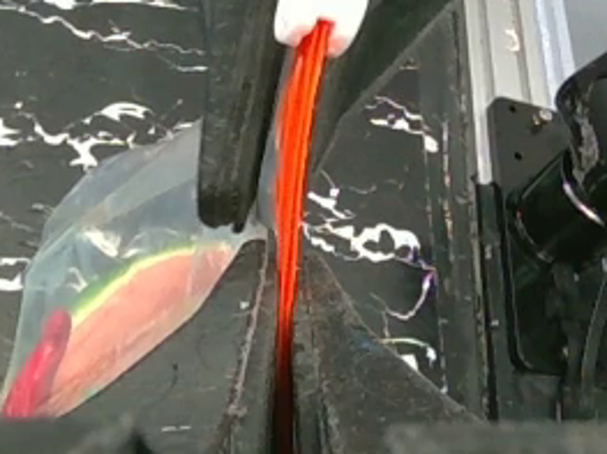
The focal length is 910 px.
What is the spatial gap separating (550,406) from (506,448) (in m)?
0.52

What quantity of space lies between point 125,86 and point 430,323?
0.22 meters

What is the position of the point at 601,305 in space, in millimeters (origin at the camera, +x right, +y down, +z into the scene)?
(178, 46, 548)

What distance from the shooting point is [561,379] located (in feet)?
1.75

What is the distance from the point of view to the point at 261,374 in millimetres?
96

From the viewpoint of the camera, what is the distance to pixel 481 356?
20.72 inches

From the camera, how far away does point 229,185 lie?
14.1 cm

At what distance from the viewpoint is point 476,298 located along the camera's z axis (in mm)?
544

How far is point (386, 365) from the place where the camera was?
3.76 inches

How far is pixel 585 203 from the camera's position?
0.51m

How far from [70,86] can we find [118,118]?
3.4 centimetres

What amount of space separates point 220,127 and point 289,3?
0.02m

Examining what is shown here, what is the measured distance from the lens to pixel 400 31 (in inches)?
6.80

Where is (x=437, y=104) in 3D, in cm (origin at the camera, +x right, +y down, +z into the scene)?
(9.1, -8.4, 61.2)

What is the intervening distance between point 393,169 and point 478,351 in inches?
4.84

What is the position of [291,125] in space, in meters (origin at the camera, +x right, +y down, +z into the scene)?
(-0.002, -0.015, 0.134)

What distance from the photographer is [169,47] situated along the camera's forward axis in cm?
55.4
